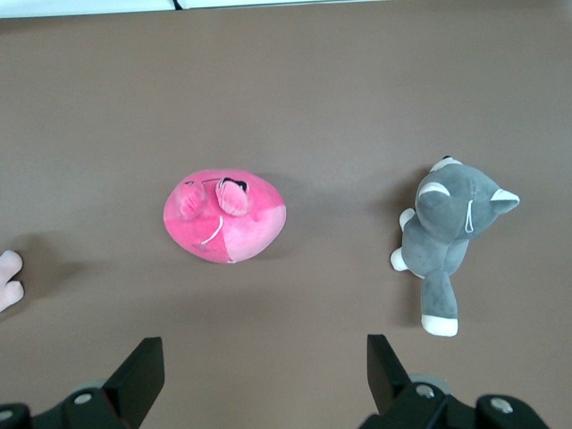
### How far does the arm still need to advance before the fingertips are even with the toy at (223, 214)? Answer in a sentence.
Along the tool axis, the toy at (223, 214) sits beyond the tool tip by 31.5 cm.

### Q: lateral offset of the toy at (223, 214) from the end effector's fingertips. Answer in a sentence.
Laterally, the toy at (223, 214) lies away from the gripper tips by 7.4 cm to the left.

